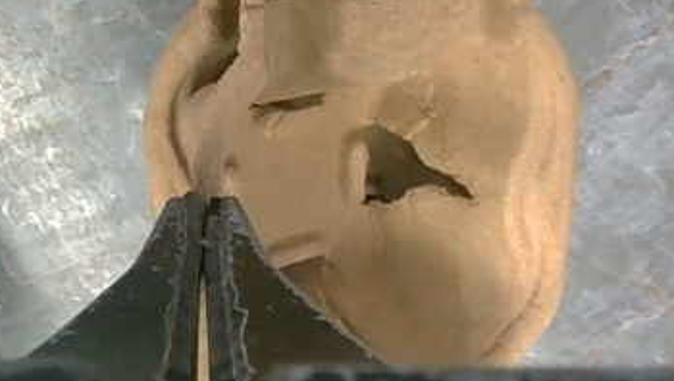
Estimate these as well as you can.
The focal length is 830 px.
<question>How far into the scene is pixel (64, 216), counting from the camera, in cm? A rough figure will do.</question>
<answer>I'd say 29 centimeters.</answer>
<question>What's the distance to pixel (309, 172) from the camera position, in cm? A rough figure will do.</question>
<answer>About 20 centimeters.</answer>
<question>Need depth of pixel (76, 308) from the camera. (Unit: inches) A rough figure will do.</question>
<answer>Its depth is about 12 inches.</answer>
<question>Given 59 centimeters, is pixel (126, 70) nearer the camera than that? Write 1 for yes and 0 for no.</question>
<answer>1</answer>
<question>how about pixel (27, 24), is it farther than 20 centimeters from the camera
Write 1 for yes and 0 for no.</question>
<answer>1</answer>
